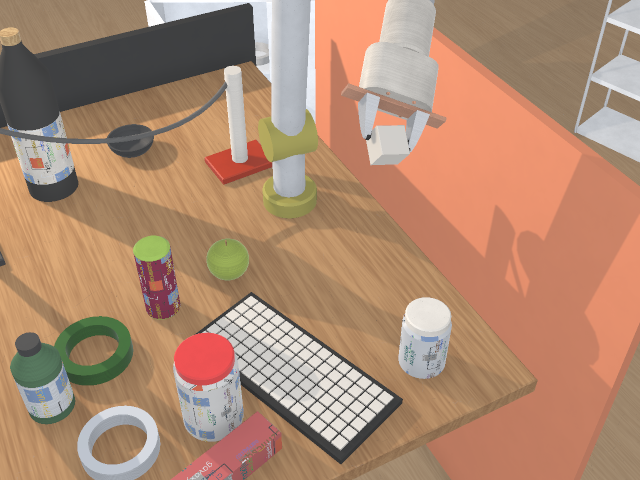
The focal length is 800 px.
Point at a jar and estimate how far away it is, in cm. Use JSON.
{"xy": [425, 338], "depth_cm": 108.0}
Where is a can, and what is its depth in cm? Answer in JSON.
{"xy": [157, 277], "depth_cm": 115.7}
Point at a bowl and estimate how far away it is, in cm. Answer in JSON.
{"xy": [130, 146], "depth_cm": 154.0}
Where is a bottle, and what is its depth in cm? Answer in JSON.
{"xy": [41, 380], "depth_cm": 102.5}
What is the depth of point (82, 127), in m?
1.593
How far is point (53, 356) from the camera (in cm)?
103.9
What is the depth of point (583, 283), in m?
1.253
